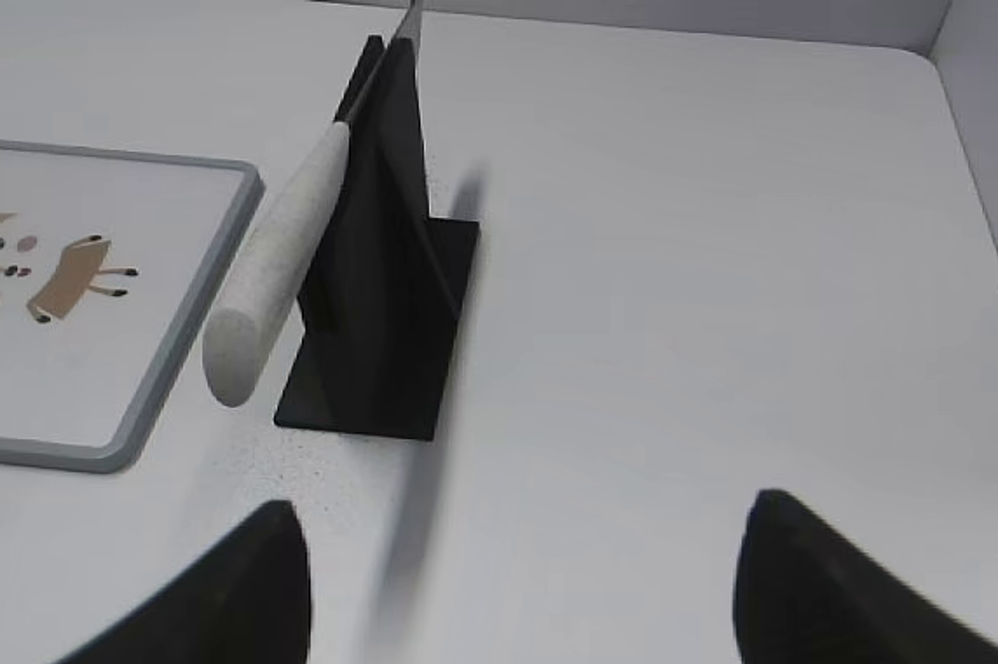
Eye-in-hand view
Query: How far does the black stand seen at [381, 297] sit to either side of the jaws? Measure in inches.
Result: Left: 2.5in.
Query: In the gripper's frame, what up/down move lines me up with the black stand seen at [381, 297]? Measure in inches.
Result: Down: 2.1in.
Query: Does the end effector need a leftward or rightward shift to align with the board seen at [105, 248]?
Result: Left.
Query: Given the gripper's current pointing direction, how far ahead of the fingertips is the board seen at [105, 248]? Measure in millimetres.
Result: 373mm.
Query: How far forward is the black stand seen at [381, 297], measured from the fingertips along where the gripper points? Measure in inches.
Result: 11.1in.
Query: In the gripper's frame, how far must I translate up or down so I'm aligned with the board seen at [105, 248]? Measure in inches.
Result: Down: 2.2in.
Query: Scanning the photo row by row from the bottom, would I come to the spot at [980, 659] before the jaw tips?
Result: Yes.
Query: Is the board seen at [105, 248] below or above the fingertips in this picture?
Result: Above.
